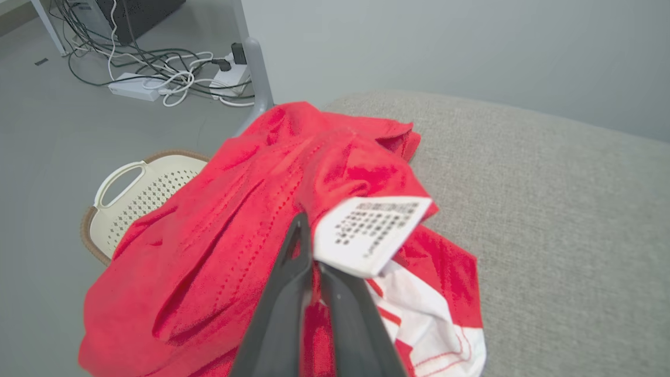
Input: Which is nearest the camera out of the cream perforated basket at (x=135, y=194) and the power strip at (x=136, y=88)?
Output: the cream perforated basket
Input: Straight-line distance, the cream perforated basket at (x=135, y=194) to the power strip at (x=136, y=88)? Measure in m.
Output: around 0.596 m
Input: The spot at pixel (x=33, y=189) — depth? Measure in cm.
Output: around 69.5 cm
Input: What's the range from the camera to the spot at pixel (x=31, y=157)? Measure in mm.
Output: around 771 mm
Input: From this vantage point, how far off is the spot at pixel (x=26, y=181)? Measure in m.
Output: around 0.711 m
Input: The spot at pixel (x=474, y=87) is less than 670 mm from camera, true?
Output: yes
